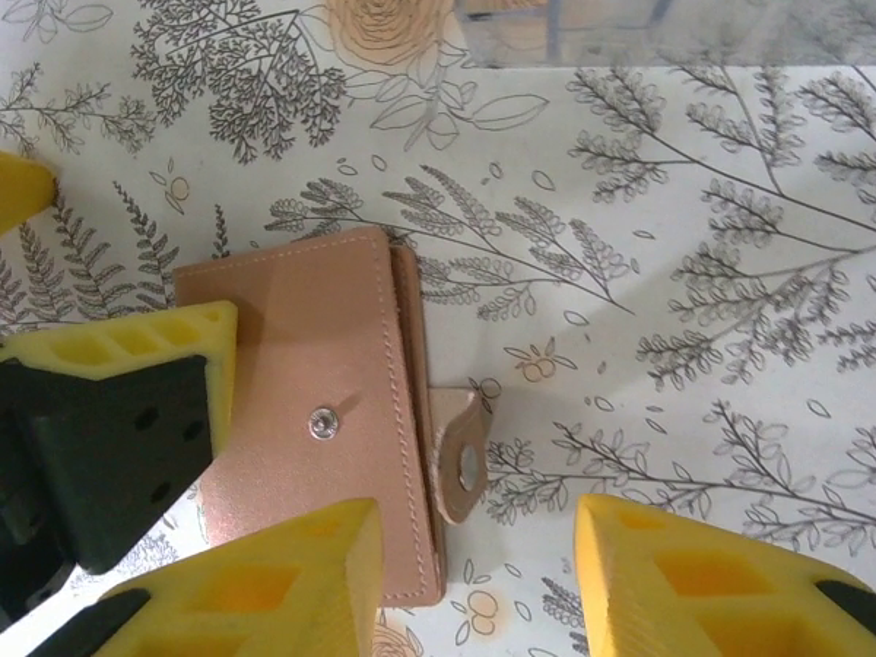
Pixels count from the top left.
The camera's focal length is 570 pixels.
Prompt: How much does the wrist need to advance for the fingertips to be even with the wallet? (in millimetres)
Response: 62 millimetres

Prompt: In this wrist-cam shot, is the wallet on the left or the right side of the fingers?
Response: Left

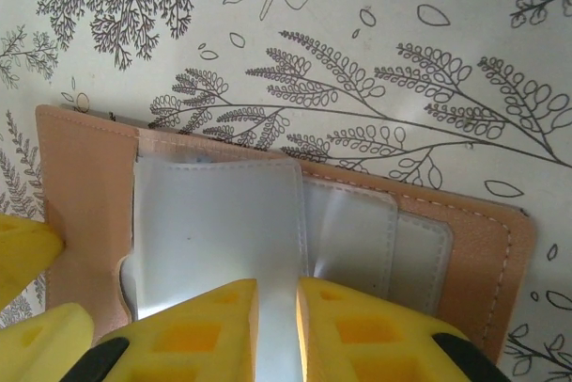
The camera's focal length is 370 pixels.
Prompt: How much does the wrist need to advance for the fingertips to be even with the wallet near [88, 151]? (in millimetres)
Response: 51 millimetres

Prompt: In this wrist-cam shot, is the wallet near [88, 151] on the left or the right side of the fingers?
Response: Left

